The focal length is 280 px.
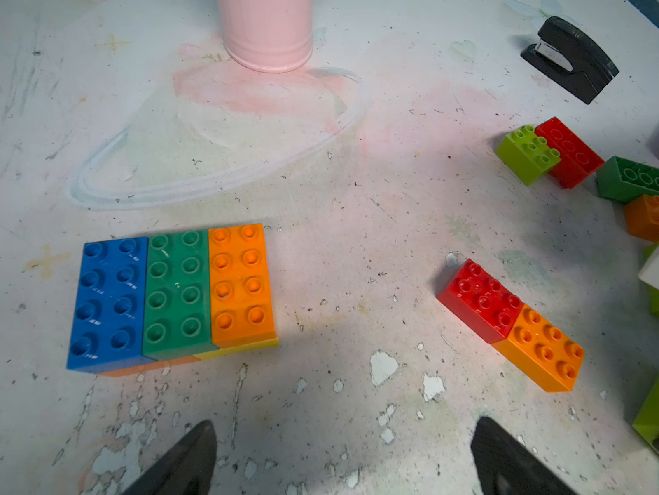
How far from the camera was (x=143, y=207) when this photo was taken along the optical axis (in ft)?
0.713

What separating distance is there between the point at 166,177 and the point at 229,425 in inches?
6.99

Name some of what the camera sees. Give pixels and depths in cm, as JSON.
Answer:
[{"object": "red brick", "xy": [480, 300], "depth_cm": 18.2}, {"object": "loose orange brick", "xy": [652, 216], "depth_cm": 23.2}, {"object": "dark green brick", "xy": [639, 182], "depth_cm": 25.0}, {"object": "block", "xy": [176, 296], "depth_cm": 15.2}]

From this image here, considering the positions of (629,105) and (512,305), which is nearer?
(512,305)

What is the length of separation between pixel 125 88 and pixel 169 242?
0.192 metres

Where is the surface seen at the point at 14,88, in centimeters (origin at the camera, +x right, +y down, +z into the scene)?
(-26.4, -12.6, 25.8)

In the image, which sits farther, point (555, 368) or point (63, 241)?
point (63, 241)

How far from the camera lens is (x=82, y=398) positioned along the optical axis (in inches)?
6.36

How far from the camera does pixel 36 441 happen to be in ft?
0.498

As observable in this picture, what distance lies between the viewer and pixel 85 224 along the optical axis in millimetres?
209

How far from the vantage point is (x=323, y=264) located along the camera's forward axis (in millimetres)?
207

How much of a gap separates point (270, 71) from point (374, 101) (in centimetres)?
10.8

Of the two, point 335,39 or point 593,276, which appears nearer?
point 593,276

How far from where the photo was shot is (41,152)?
0.232 m

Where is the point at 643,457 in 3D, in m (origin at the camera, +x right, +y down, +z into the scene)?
(0.211, 0.131, 0.165)

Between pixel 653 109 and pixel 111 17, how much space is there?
0.630 metres

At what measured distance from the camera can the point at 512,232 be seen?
235 mm

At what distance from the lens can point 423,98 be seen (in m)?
0.300
